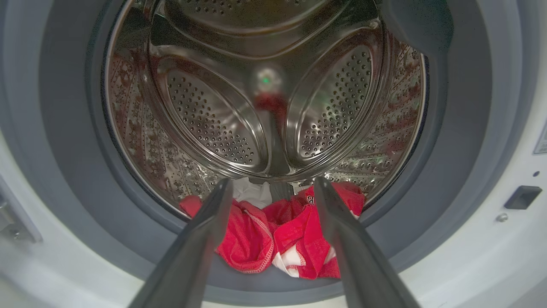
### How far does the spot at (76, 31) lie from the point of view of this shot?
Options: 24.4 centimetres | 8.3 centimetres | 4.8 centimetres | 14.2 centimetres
14.2 centimetres

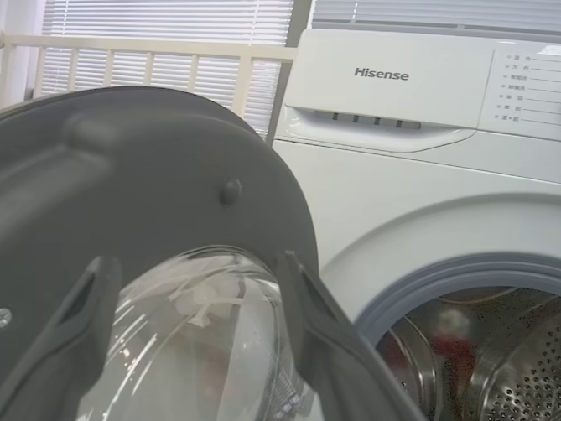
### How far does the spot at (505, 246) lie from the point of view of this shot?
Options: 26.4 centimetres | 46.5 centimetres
46.5 centimetres

